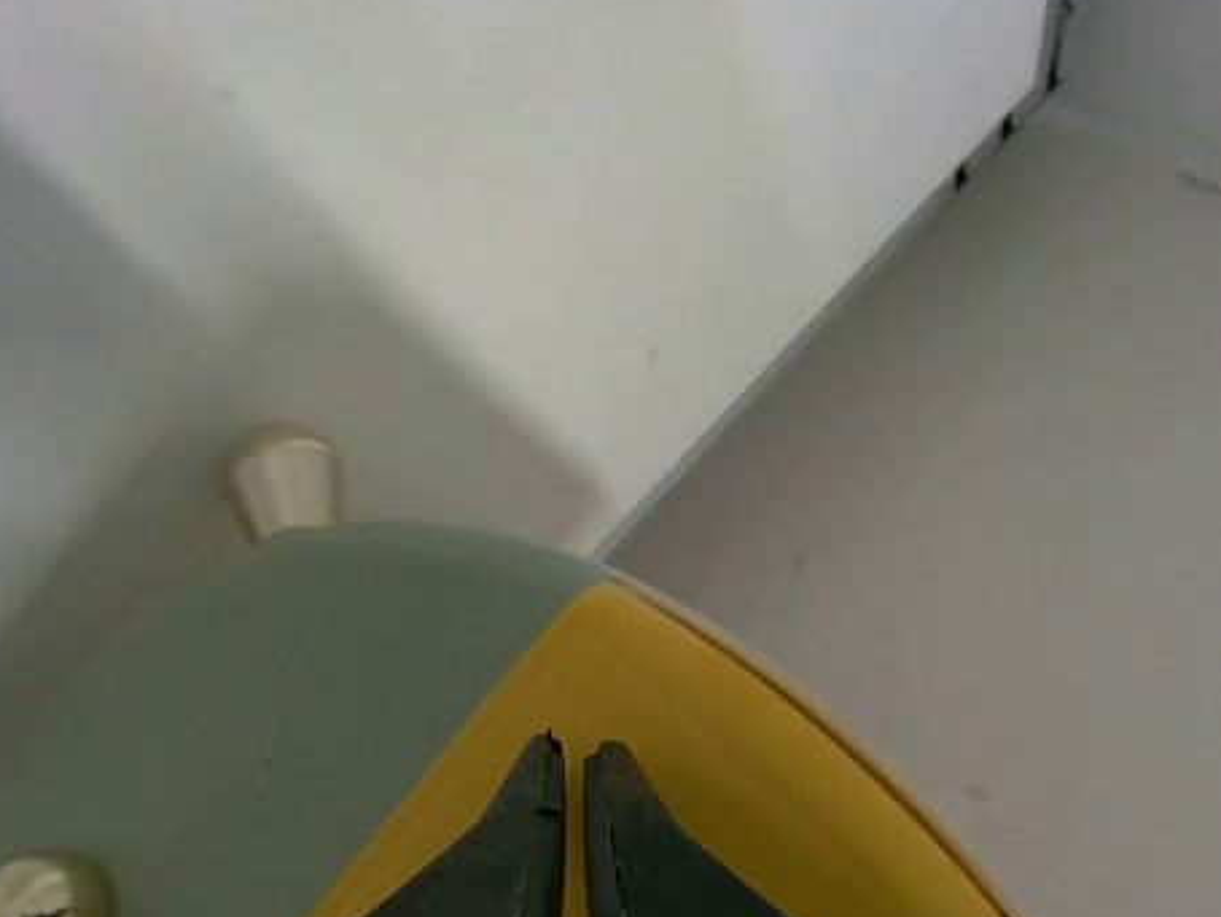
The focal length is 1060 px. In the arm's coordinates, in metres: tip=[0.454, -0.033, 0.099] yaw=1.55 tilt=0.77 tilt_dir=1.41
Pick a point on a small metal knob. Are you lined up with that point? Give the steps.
Small metal knob: pixel (49, 896)
Where the gripper would land if lowered straight down: (146, 352)
Offset right in the picture ~ -0.069 m
Offset up in the picture ~ -0.043 m
Picture right, in the arm's axes = (cos(yaw), sin(yaw)) = (cos(1.55), sin(1.55)) = (0.021, 1.000)
Picture up, in the arm's axes = (-sin(yaw), cos(yaw)) = (-1.000, 0.021)
Move = offset right * picture right + offset up * picture up = -0.069 * (0.021, 1.000) + (-0.043) * (-1.000, 0.021) = (0.042, -0.070) m
Target = tip + move = (0.454, -0.033) + (0.042, -0.070) = (0.496, -0.103) m
Distance to move = sqrt(0.042**2 + (-0.070)**2) = 0.082 m
Lined up (within 0.02 m)? 0.082 >= 0.02, so no
